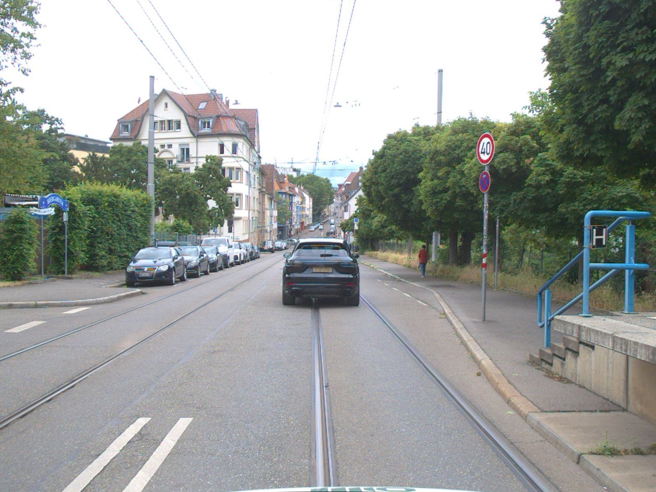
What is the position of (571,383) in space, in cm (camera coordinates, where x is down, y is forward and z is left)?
(145, 732, -269)

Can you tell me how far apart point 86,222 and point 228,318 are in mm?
14691

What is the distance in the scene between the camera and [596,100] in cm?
1002

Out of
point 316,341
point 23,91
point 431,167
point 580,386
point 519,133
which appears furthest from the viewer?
point 431,167

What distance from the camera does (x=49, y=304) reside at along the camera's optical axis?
1550 centimetres

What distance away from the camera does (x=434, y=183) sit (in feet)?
79.5

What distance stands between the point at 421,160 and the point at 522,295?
10.3m

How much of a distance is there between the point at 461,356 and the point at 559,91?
14.5 ft

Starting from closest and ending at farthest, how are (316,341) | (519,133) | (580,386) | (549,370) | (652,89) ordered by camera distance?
(580,386)
(549,370)
(652,89)
(316,341)
(519,133)

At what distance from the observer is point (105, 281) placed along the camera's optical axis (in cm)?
2595

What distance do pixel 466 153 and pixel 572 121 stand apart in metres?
12.7

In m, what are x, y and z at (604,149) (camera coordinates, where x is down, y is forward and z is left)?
(-1.46, 10.43, -4.37)

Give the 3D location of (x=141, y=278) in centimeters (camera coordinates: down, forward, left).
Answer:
(116, 2464, 694)

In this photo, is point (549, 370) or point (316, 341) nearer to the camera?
point (549, 370)

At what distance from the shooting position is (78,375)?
802cm

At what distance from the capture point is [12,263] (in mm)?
21397

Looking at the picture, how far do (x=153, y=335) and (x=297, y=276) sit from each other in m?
5.02

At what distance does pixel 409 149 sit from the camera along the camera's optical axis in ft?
97.2

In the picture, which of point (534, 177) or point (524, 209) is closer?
point (534, 177)

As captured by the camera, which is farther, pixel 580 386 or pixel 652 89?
pixel 652 89

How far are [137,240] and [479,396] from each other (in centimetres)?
3002

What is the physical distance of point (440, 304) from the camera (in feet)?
57.8

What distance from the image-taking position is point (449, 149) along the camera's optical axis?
78.5 ft
